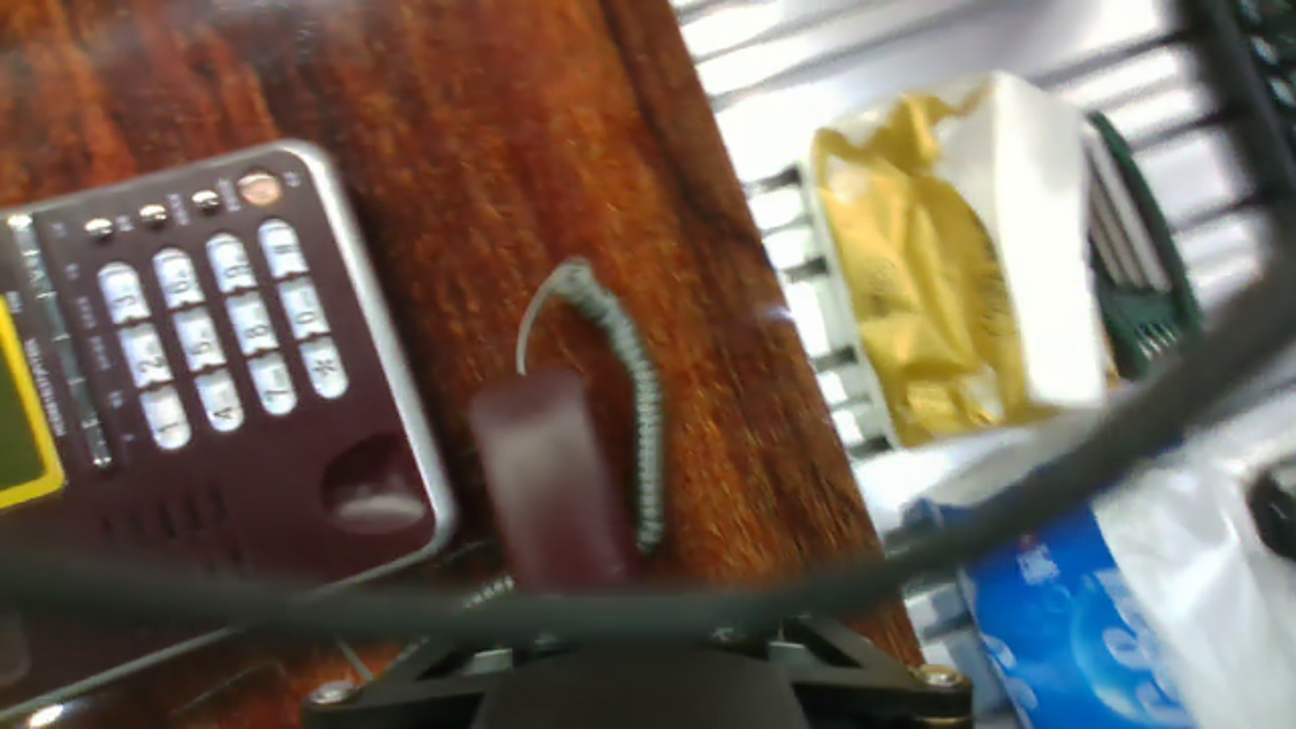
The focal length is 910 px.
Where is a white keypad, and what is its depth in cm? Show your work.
Location: (118, 280)
Endpoints: (114, 264), (131, 320)
Size in the image = sqrt((131 - 114)^2 + (320 - 264)^2) = 59 px
Real size ≈ 2.1 cm
Depth = focal length * real size / size in the image = 910 * 2.1 / 59 = 32.4 cm
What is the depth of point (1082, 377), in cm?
33.4
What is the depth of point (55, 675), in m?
0.30
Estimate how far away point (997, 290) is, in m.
0.33
